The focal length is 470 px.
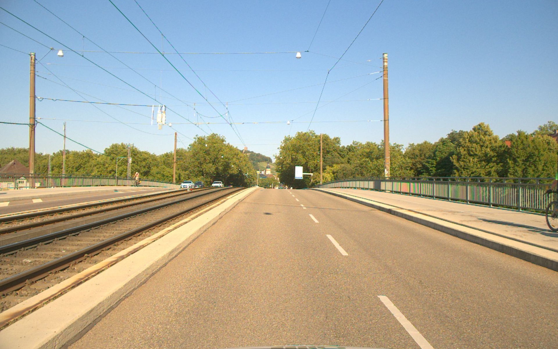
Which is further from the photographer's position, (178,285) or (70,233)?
(70,233)

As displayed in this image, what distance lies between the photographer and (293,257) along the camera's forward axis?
333 inches

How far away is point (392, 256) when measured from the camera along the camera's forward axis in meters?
8.77

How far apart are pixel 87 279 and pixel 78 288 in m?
0.50

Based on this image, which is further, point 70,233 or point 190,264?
point 70,233

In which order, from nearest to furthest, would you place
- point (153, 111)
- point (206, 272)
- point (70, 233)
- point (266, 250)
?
1. point (206, 272)
2. point (266, 250)
3. point (70, 233)
4. point (153, 111)

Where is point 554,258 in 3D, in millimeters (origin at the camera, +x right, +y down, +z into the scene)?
(4607, 1400, 7985)

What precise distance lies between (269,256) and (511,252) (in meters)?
4.87

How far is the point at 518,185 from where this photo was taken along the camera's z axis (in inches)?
711

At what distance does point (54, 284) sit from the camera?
6.02 meters

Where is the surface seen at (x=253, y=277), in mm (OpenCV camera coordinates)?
(-450, 1532, 7111)

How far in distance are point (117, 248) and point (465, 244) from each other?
737 cm

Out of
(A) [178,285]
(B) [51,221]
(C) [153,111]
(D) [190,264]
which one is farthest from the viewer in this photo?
(C) [153,111]

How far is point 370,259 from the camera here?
842 centimetres

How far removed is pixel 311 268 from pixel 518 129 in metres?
61.1

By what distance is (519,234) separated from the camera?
10.6 metres

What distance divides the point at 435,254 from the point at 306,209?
35.7 feet

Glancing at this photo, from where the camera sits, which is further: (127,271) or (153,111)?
(153,111)

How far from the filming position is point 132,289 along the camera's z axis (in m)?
6.03

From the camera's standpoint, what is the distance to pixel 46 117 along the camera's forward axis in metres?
40.4

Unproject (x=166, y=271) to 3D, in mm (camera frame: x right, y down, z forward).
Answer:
(-1827, 1486, 7355)

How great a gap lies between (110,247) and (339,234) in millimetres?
5522

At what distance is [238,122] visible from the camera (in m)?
40.5
